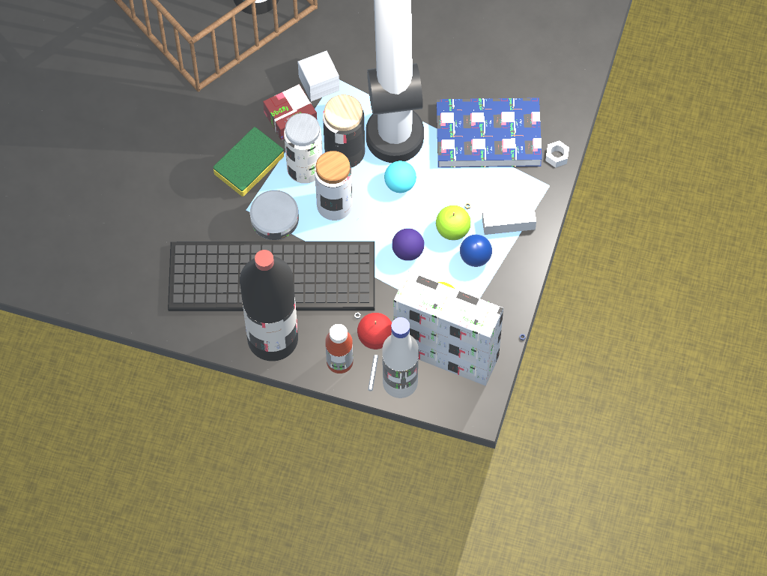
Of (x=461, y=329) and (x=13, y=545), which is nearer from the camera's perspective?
(x=461, y=329)

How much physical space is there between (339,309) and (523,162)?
0.432 m

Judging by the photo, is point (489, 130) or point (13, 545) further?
point (13, 545)

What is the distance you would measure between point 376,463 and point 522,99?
0.843 metres

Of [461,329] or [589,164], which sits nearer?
[461,329]

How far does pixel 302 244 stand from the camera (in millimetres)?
4268

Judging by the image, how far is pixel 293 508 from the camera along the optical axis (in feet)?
15.604

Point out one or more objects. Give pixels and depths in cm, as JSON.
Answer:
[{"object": "block", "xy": [508, 220], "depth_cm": 426.7}, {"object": "cube", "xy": [318, 76], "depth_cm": 436.5}]

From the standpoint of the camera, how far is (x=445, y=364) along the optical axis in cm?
415.6

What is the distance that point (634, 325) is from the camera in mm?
4922

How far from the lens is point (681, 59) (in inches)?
204.32

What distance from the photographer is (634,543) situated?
4.723 metres

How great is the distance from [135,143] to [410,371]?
0.700 metres

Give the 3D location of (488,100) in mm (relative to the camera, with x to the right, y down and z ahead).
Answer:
(189, -336, 4378)

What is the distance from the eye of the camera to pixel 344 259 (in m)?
4.251

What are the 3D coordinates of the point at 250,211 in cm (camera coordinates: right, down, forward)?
(-23.3, -13.3, 427.6)

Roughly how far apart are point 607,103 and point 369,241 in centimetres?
105.0

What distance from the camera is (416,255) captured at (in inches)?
166.75
